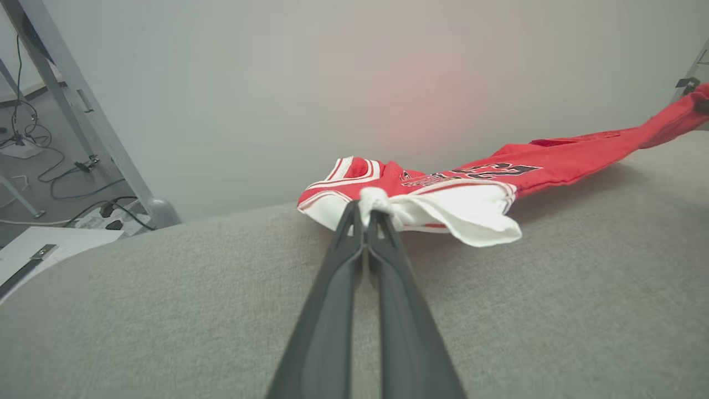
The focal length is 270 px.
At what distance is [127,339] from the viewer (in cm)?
18.0

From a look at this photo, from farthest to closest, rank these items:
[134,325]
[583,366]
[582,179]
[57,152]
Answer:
[57,152] > [582,179] > [134,325] > [583,366]

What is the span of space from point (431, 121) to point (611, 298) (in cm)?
32.9

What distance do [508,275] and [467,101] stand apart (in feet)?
1.074

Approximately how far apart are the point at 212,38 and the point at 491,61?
15.47 inches

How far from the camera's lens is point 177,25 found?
1.014ft

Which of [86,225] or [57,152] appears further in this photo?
[57,152]

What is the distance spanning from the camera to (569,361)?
152 mm

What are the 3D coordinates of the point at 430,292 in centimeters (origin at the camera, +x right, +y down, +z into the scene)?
(5.5, 7.3, 19.3)

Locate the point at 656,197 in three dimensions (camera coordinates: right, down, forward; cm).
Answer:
(30.8, 0.7, 26.0)

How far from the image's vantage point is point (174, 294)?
0.208 m

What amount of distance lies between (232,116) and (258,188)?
131mm

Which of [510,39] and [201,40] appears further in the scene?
[510,39]

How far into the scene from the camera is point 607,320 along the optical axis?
0.169 m

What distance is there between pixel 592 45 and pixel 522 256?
0.472 meters

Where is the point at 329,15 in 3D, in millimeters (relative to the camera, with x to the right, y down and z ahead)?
(-28, -209, 320)

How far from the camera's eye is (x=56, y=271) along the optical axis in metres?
0.246

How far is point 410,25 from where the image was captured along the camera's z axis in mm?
350

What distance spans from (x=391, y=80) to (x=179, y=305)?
1.179 feet

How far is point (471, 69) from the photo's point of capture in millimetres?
412

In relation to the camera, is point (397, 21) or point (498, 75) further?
point (498, 75)

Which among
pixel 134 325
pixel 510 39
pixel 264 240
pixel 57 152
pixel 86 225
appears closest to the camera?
pixel 134 325

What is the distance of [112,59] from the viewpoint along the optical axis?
12.84 inches
